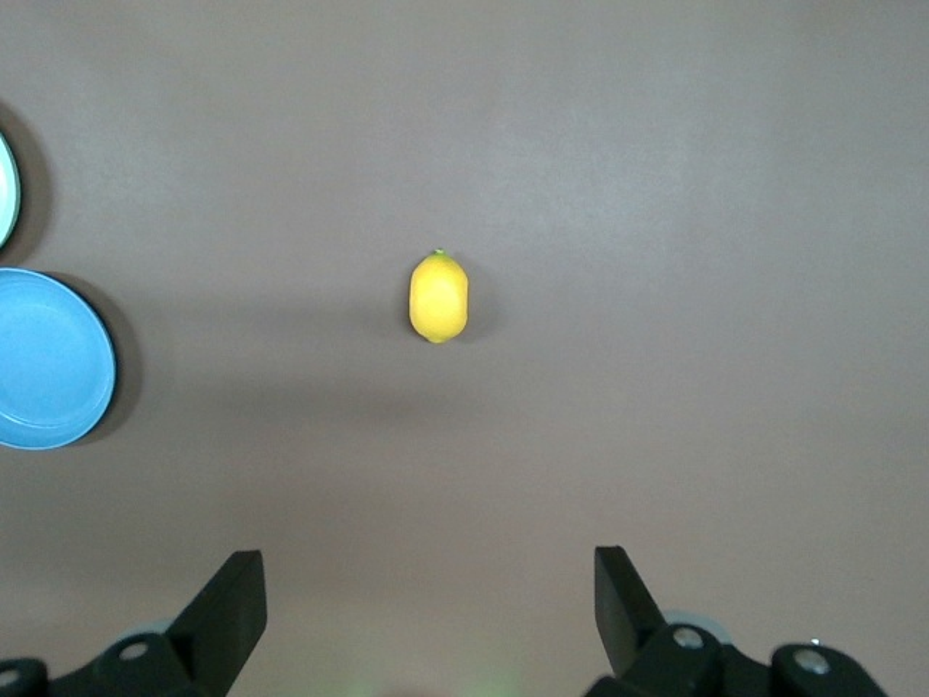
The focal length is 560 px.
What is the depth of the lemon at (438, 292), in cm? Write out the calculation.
True size ≈ 8.9 cm
Edges: (436, 341), (440, 250)
Size in the image = sqrt((440 - 436)^2 + (341 - 250)^2) = 91 px
Distance = focal length * true size / size in the image = 560 * 8.9 / 91 = 54.8 cm
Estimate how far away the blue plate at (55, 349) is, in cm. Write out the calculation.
True size ≈ 18.3 cm
Edges: (58, 282), (58, 446)
Size in the image = 446 - 282 = 164 px
Distance = focal length * true size / size in the image = 560 * 18.3 / 164 = 62.5 cm
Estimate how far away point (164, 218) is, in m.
0.584
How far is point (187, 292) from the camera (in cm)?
59.9
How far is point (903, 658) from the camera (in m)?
0.661
